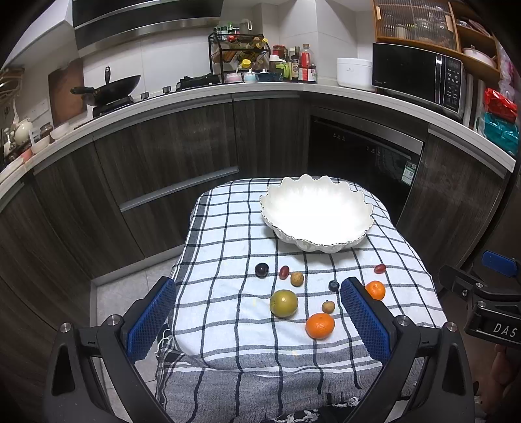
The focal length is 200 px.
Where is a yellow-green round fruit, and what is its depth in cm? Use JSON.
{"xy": [283, 301], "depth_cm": 29.8}
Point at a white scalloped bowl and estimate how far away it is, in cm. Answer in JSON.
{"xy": [310, 213], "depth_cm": 53.1}
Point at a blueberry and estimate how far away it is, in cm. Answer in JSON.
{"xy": [261, 269], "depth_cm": 37.9}
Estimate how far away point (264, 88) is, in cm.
72.3
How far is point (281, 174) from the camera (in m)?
1.078
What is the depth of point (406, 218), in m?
0.625
